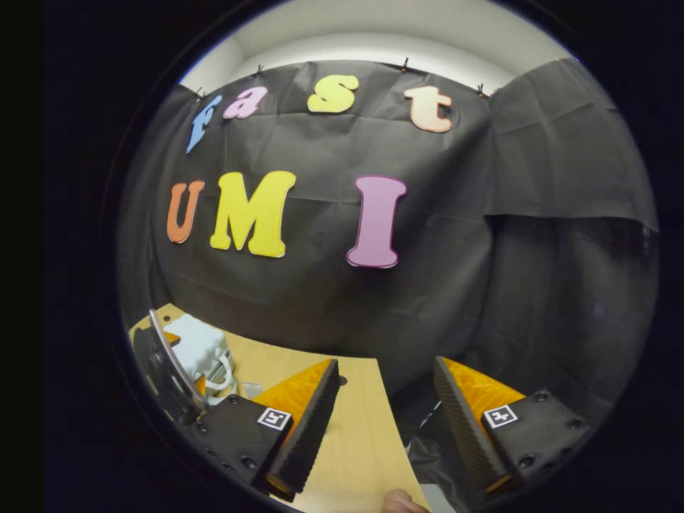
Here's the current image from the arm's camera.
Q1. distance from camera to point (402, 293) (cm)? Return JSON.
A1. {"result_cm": 75.2}

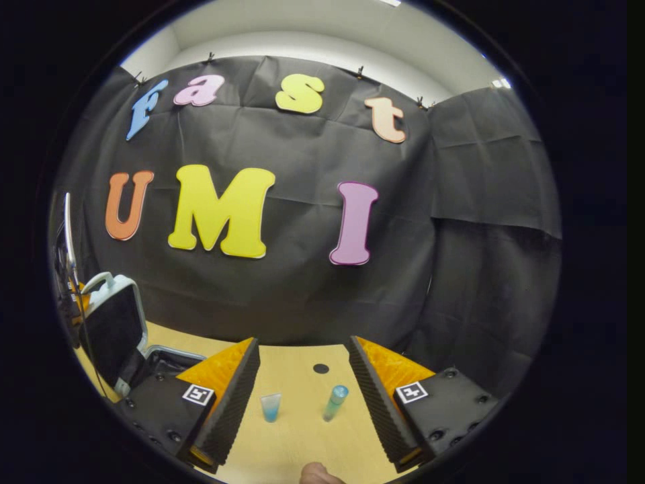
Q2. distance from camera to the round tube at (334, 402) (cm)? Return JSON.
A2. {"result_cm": 34.2}

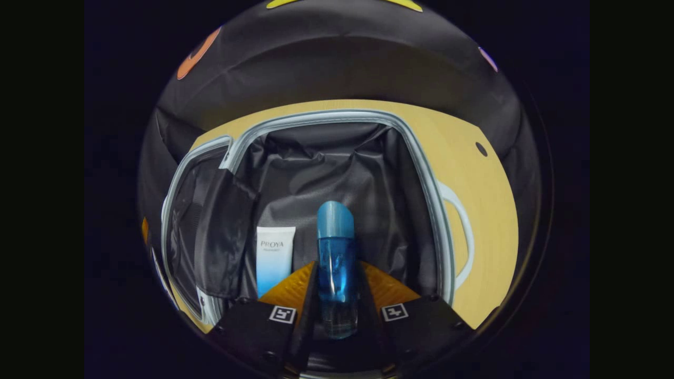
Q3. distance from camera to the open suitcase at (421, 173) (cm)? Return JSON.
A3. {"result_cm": 16.2}

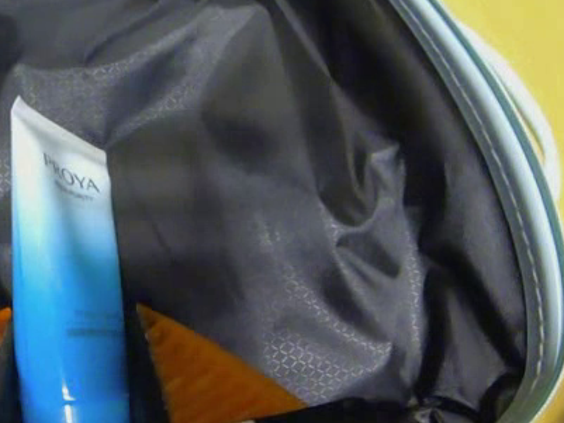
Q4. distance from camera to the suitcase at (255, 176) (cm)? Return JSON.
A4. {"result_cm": 18.2}

